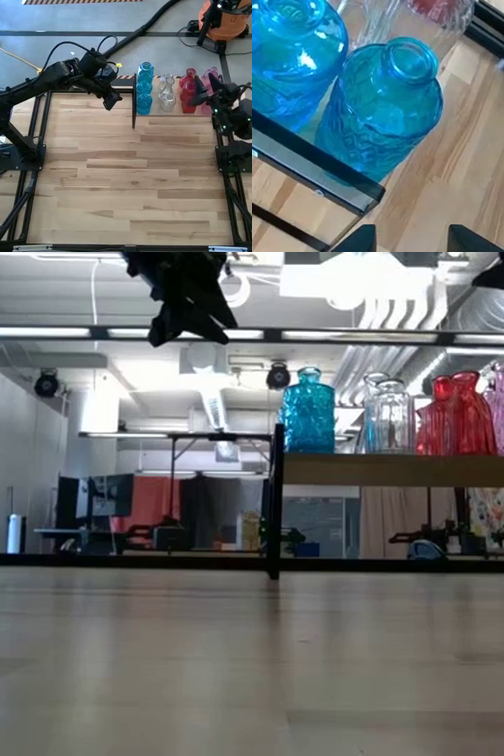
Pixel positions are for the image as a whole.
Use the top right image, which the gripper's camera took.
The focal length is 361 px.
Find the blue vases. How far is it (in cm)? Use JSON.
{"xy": [380, 107], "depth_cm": 18.8}
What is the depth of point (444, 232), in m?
0.440
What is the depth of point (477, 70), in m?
0.561
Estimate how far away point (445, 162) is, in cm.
47.8
